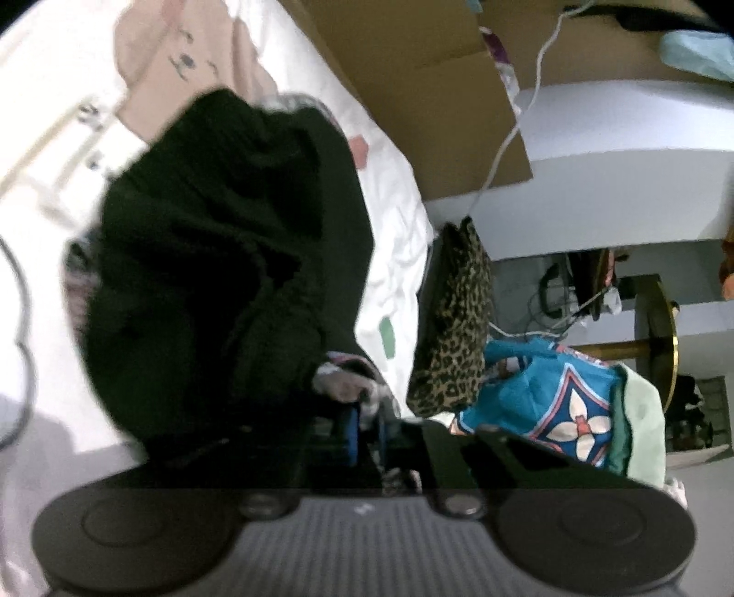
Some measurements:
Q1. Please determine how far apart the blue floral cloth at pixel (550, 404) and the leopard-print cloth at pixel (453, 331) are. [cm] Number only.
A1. 25.5

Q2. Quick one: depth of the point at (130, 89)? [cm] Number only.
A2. 14.3

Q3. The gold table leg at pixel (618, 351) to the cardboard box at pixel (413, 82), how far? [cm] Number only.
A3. 124.0

